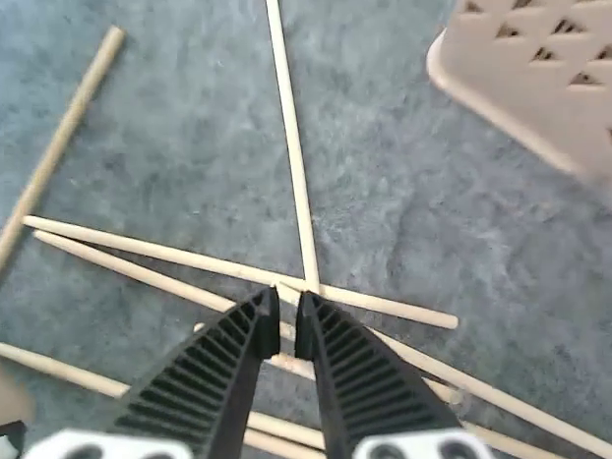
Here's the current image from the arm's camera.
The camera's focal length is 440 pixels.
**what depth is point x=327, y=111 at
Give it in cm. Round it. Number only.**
21

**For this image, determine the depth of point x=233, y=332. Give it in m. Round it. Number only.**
0.11

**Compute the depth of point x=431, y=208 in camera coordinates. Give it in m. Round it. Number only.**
0.20

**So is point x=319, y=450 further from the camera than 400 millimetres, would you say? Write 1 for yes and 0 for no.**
0

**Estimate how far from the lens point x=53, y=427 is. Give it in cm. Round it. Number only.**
18

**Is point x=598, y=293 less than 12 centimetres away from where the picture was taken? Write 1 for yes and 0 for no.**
0

